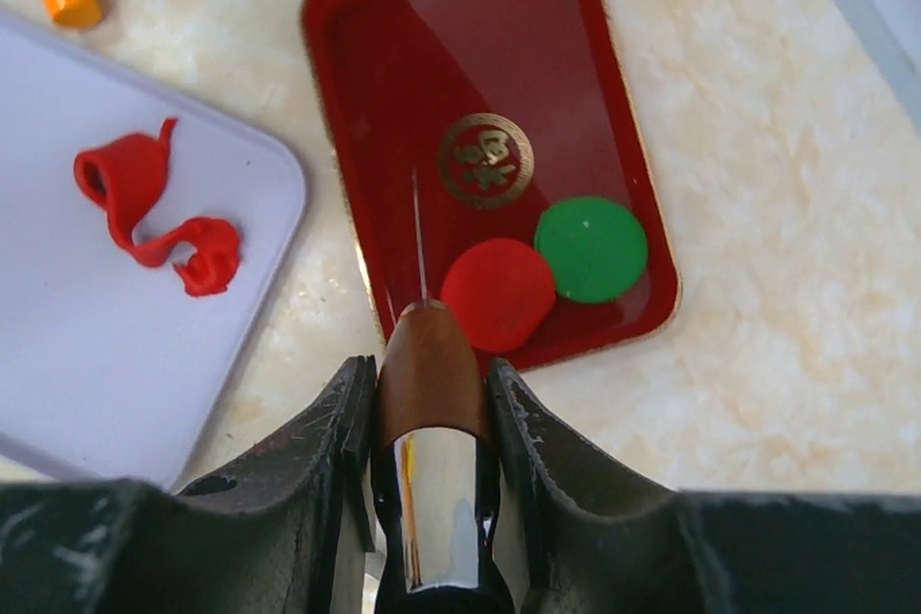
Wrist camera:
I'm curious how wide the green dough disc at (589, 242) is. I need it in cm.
around 5.7 cm
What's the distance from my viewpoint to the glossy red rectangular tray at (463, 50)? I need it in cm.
around 34.0 cm
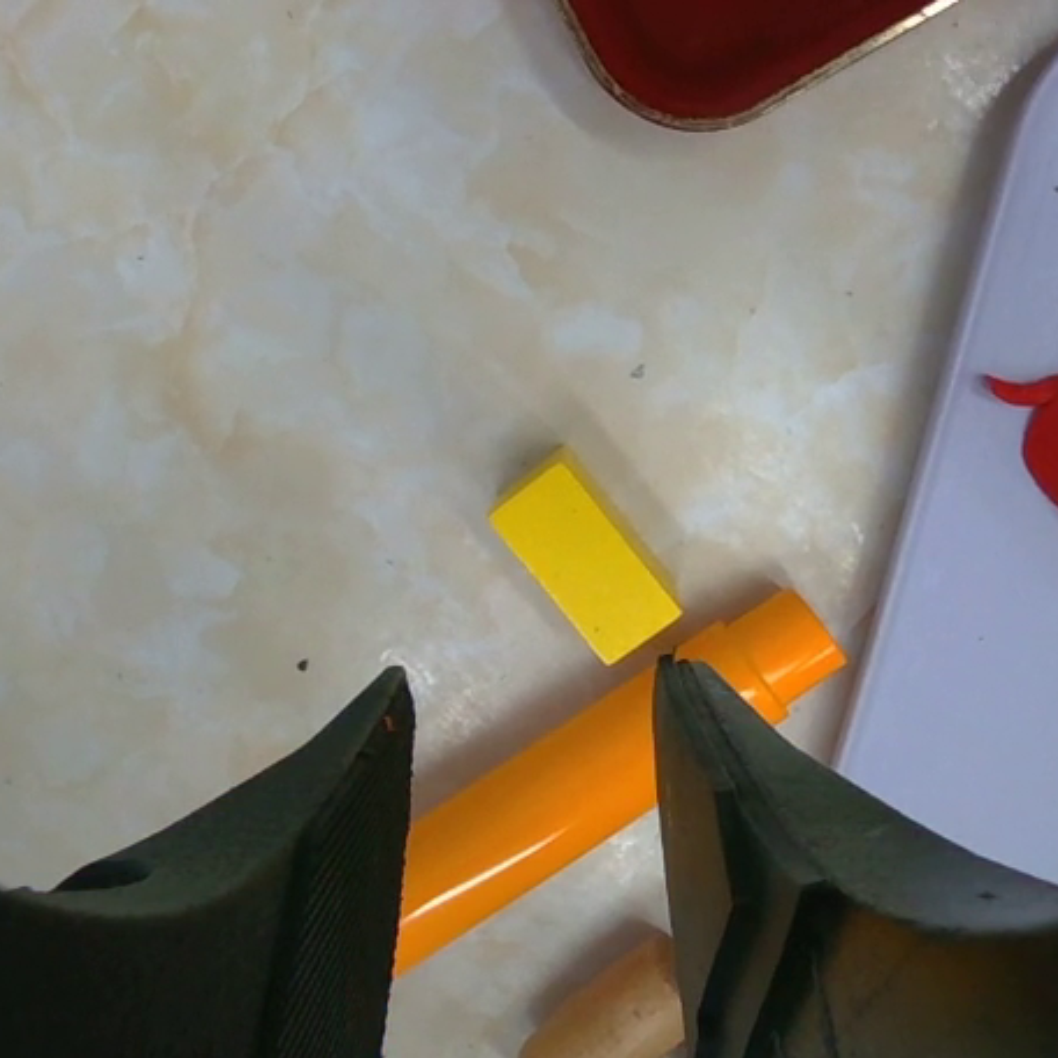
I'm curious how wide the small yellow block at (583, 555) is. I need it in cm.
around 2.6 cm
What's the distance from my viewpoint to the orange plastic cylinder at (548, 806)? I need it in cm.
around 26.3 cm
